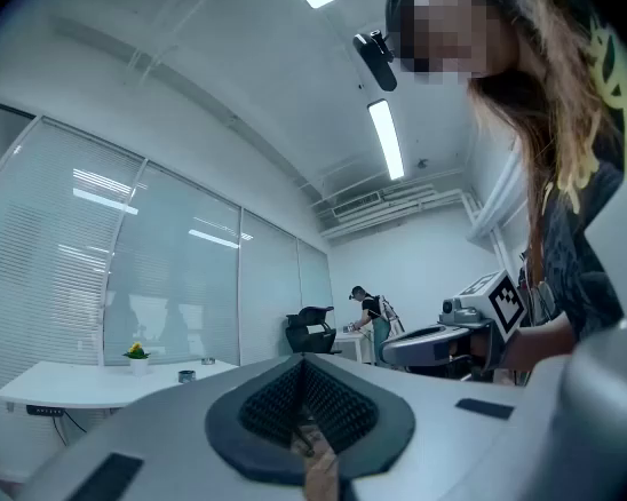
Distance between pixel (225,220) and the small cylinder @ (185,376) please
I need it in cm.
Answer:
148.2 cm
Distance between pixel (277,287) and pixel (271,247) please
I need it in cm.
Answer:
53.3 cm
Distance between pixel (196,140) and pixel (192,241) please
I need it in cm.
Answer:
123.4 cm
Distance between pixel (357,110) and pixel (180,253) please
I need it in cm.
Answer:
270.6 cm
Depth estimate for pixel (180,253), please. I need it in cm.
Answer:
116.2 cm
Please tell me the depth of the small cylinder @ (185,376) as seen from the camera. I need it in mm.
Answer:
572 mm
